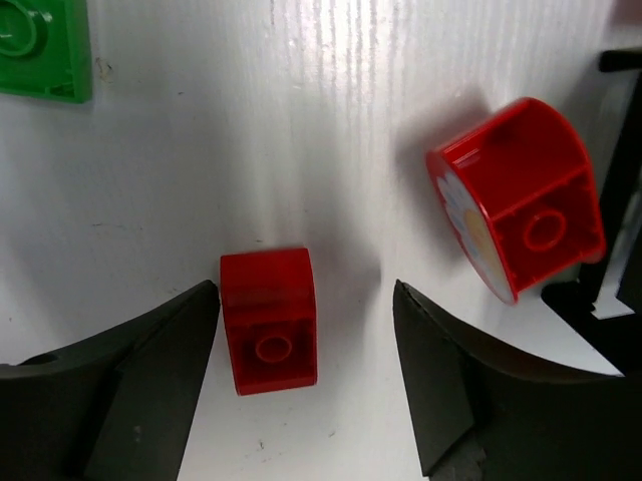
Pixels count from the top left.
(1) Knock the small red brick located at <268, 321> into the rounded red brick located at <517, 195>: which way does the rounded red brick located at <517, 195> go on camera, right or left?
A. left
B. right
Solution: B. right
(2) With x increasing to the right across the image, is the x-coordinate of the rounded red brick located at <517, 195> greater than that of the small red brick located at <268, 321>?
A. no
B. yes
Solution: B. yes
